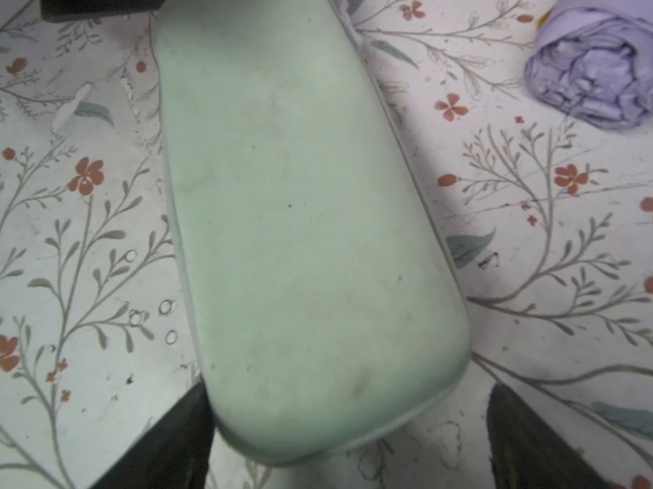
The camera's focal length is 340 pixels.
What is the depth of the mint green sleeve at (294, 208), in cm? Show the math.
Real size ≈ 7.7 cm
Endpoints: (175, 244), (413, 174)
Size in the image = √((413 − 175)² + (244 − 174)²) = 248 px
Distance = focal length × real size / size in the image = 340 × 7.7 / 248 = 10.6 cm
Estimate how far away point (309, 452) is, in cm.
8.6
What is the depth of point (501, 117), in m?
0.156
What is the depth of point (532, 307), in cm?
12.6
